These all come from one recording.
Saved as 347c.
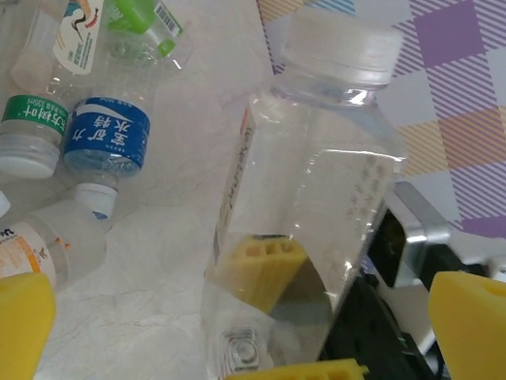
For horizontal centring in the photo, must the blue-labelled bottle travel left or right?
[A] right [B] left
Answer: [A] right
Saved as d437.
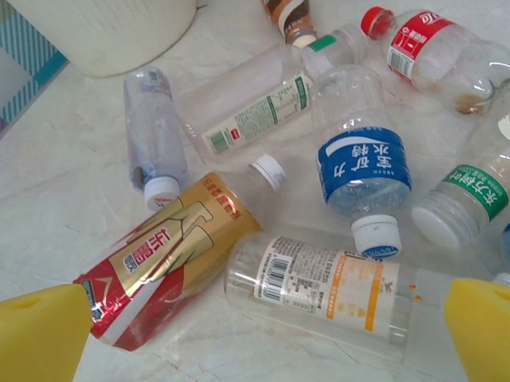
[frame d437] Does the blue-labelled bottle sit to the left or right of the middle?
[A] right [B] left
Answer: [A] right
